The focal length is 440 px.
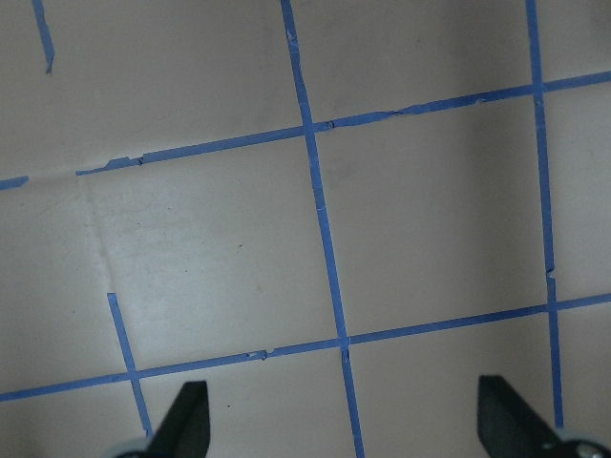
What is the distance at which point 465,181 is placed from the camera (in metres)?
0.475

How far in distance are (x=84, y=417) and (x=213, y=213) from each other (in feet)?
0.977

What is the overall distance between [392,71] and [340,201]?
0.470 feet

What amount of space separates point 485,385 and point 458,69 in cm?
38.7

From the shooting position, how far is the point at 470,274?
1.631 feet

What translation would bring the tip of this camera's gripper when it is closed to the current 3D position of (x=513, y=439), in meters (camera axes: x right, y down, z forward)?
(0.044, -0.001, -0.040)

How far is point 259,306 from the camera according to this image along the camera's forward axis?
503 mm

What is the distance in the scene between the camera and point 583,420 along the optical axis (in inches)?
21.16

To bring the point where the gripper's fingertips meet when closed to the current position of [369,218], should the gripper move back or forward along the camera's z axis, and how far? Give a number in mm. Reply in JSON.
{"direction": "forward", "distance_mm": 322}

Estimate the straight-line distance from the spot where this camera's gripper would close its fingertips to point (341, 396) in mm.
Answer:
394

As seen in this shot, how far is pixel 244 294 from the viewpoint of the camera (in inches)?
19.66

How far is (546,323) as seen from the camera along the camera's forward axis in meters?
0.510

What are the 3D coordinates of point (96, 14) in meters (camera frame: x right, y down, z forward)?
(-0.207, -0.214, 0.436)

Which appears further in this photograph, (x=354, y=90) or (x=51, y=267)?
(x=51, y=267)

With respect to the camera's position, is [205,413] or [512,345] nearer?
[205,413]

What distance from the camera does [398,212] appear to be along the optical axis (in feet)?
1.579

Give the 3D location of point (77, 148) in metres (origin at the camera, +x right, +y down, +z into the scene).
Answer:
(-0.240, -0.086, 0.464)

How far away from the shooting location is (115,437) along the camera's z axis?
1.756 feet

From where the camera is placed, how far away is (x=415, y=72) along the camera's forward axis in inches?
17.72

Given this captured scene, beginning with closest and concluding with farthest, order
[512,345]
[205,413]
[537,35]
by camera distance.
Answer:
[205,413] → [537,35] → [512,345]

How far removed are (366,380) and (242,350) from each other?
5.87 inches

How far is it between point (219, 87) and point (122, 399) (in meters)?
0.376

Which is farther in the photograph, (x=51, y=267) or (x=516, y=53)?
(x=51, y=267)

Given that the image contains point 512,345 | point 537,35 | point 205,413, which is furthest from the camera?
point 512,345

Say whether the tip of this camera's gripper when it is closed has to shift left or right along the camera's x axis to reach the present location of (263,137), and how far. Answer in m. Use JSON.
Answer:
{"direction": "left", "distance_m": 0.058}

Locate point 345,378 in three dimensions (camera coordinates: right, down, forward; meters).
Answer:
(0.045, 0.174, 0.523)

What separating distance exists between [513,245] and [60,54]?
0.516 m
